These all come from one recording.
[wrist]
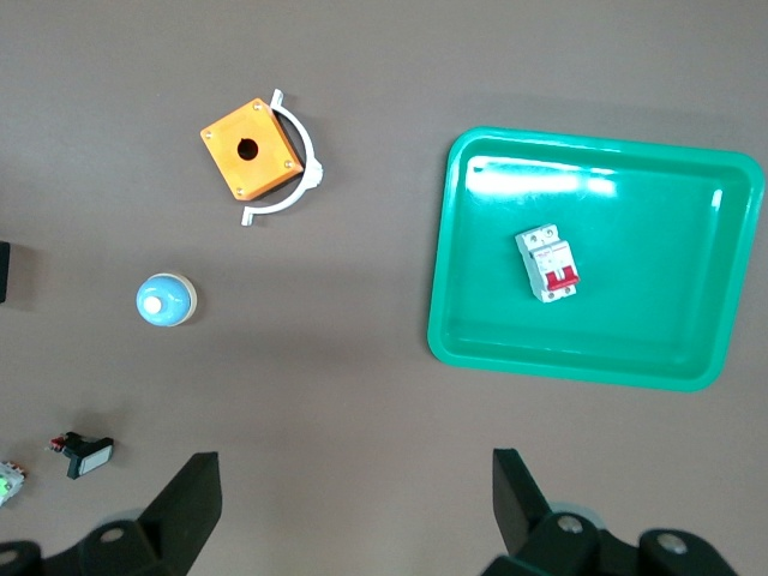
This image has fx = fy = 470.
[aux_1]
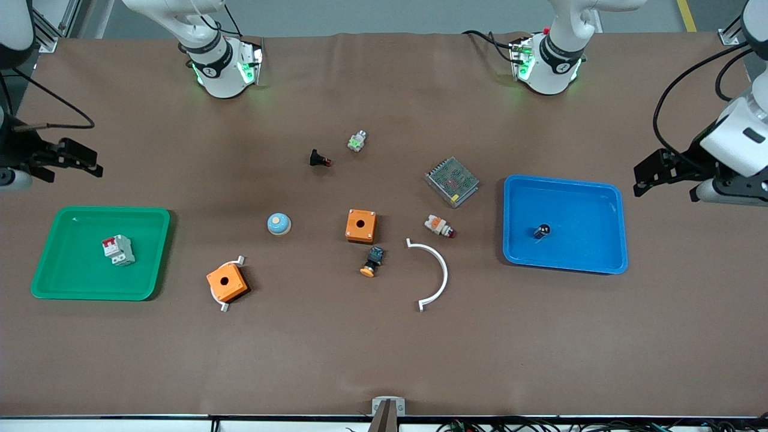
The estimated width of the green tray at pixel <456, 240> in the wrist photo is 33.3 cm.
